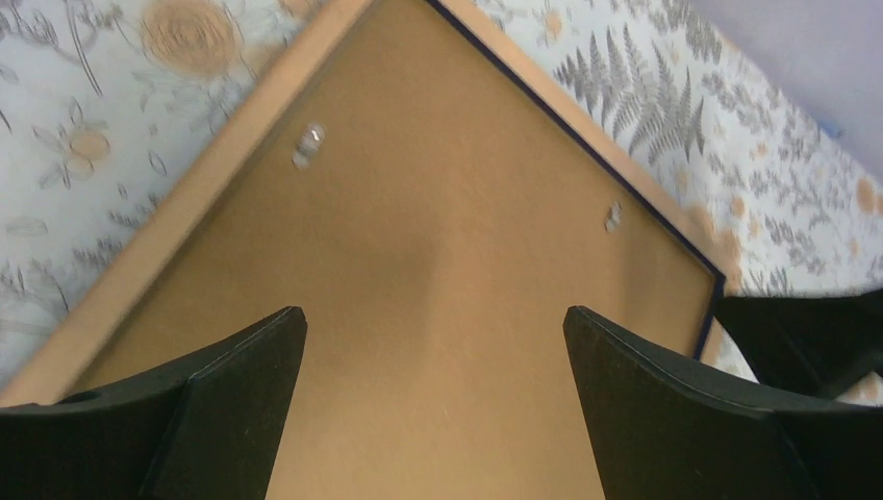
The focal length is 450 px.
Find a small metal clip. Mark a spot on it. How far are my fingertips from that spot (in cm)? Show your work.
Where the fingertips would meet: at (437, 311), depth: about 14.9 cm
Small metal clip: at (313, 135), depth: about 21.4 cm
Ahead = object depth - fingertip depth = 21.4 - 14.9 = 6.5 cm
Right of the fingertips: about -6.0 cm
Down from the fingertips: about -7.6 cm
Total distance = sqrt(ahead^2 + right^2 + down^2) = sqrt(6.5^2 + (-6.0)^2 + (-7.6)^2) = 11.7 cm
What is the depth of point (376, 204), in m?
0.22
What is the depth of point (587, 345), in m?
0.13
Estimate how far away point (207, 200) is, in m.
0.19
